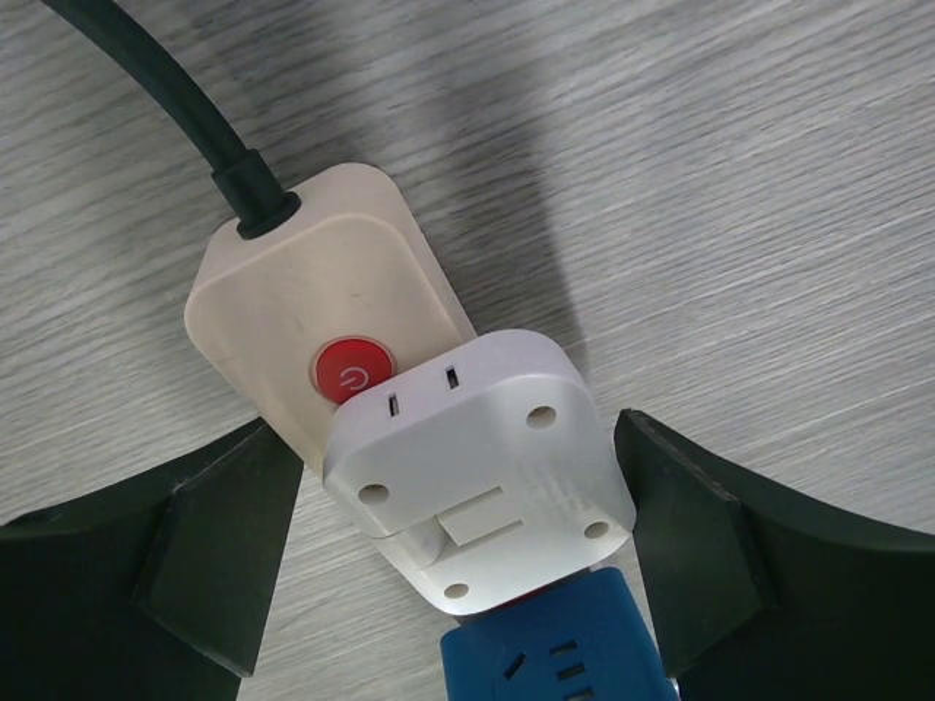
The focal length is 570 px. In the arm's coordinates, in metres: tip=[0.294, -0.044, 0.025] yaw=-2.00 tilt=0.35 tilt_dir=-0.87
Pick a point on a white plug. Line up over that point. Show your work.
White plug: pixel (474, 469)
Spot straight below the gripper: (459, 418)
Gap right in the image ≈ -0.002 m
Gap up in the image ≈ 0.017 m, after correcting for the viewing angle (in raw pixels, the point is below the landing spot)
Image right, in the arm's axes = (cos(yaw), sin(yaw)) = (cos(-2.00), sin(-2.00)) = (-0.416, -0.909)
Image up, in the arm's axes = (-sin(yaw), cos(yaw)) = (0.909, -0.416)
Move = gap right × image right + gap up × image up = -0.002 × (-0.416, -0.909) + 0.017 × (0.909, -0.416) = (0.016, -0.005) m
New position = tip + move = (0.294, -0.044) + (0.016, -0.005) = (0.310, -0.049) m
Distance to move = √(0.016² + (-0.005)²) = 0.017 m
Lined up before the move (within 0.02 m)? 0.017 < 0.02, so yes
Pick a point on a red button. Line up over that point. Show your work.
Red button: pixel (351, 374)
Spot straight below the gripper: (459, 418)
Gap right in the image ≈ -0.024 m
Gap up in the image ≈ 0.029 m
Image right, in the arm's axes = (cos(yaw), sin(yaw)) = (cos(-2.00), sin(-2.00)) = (-0.416, -0.909)
Image up, in the arm's axes = (-sin(yaw), cos(yaw)) = (0.909, -0.416)
Move = gap right × image right + gap up × image up = -0.024 × (-0.416, -0.909) + 0.029 × (0.909, -0.416) = (0.036, 0.010) m
New position = tip + move = (0.294, -0.044) + (0.036, 0.010) = (0.330, -0.034) m
Distance to move = √(0.036² + 0.010²) = 0.037 m
Lined up before the move (within 0.02 m)? 0.037 ≥ 0.02, so no
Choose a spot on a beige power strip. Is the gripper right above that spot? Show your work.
Beige power strip: pixel (300, 292)
Spot straight below the gripper: (459, 418)
Gap right in the image ≈ -0.031 m
Gap up in the image ≈ 0.047 m
Image right, in the arm's axes = (cos(yaw), sin(yaw)) = (cos(-2.00), sin(-2.00)) = (-0.416, -0.909)
Image up, in the arm's axes = (-sin(yaw), cos(yaw)) = (0.909, -0.416)
Move = gap right × image right + gap up × image up = -0.031 × (-0.416, -0.909) + 0.047 × (0.909, -0.416) = (0.056, 0.009) m
New position = tip + move = (0.294, -0.044) + (0.056, 0.009) = (0.350, -0.035) m
Distance to move = √(0.056² + 0.009²) = 0.057 m
Lined up (within 0.02 m)? 0.057 ≥ 0.02, so no
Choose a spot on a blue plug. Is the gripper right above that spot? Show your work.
Blue plug: pixel (564, 657)
Spot straight below the gripper: (459, 418)
Gap right in the image ≈ 0.023 m
Gap up in the image ≈ -0.055 m
Image right, in the arm's axes = (cos(yaw), sin(yaw)) = (cos(-2.00), sin(-2.00)) = (-0.416, -0.909)
Image up, in the arm's axes = (-sin(yaw), cos(yaw)) = (0.909, -0.416)
Move = gap right × image right + gap up × image up = 0.023 × (-0.416, -0.909) + (-0.055) × (0.909, -0.416) = (-0.060, 0.002) m
New position = tip + move = (0.294, -0.044) + (-0.060, 0.002) = (0.234, -0.042) m
Distance to move = √((-0.060)² + 0.002²) = 0.060 m
Lined up (within 0.02 m)? 0.060 ≥ 0.02, so no
